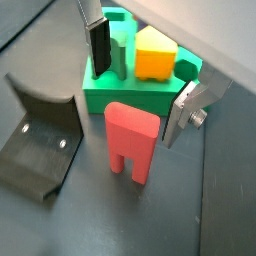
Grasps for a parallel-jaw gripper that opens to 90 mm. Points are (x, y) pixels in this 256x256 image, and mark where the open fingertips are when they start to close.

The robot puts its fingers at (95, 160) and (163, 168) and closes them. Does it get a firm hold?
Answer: No

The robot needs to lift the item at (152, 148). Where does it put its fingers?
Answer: [[99, 135], [162, 143]]

